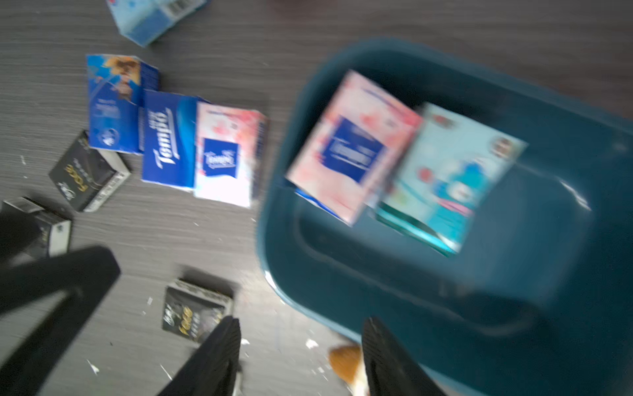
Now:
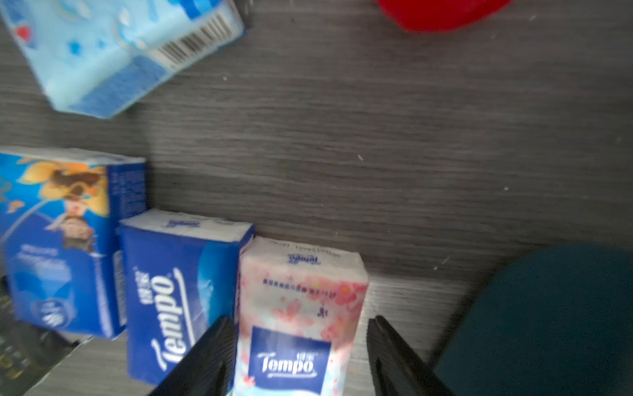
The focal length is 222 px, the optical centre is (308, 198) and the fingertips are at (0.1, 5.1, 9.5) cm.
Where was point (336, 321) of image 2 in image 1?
[242, 132]
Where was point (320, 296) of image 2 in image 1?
[234, 118]
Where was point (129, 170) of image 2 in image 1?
[150, 69]
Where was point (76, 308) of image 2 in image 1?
[121, 133]
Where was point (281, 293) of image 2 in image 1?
[216, 117]
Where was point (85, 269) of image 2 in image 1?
[127, 110]
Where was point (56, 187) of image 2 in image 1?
[117, 68]
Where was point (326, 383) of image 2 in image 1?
[238, 169]
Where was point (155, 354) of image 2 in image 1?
[155, 158]
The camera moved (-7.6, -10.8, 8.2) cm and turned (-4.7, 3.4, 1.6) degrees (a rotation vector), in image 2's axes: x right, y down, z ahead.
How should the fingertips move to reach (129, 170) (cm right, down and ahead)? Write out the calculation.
In image 1: (150, 69)
Lens distortion: small, but non-square pixels can throw off triangulation
Depth ≈ 9.7 cm
Right of the camera = (x − centre x) × depth ÷ focal length = (129 − 308) × 9.7 ÷ 222 = -7.8 cm
Down from the camera = (y − centre y) × depth ÷ focal length = (170 − 198) × 9.7 ÷ 222 = -1.2 cm
From the fingertips = (right, down, depth) − fingertips = (-7.8, -1.2, 9.7) − (0.1, 5.1, 9.5) = (-7.9, -6.3, 0.2) cm
Is that point where the fingertips would close? no
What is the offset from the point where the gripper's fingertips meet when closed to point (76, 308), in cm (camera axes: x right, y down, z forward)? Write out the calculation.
In image 1: (121, 133)
Lens distortion: small, but non-square pixels can throw off triangulation
Depth ≈ 9.6 cm
Right of the camera ≈ -10.0 cm
Down from the camera ≈ 4.4 cm
From the fingertips = (right, down, depth) − fingertips = (-10.0, 4.4, 9.6) − (0.1, 5.1, 9.5) = (-10.1, -0.7, 0.1) cm
Is that point where the fingertips would close? no
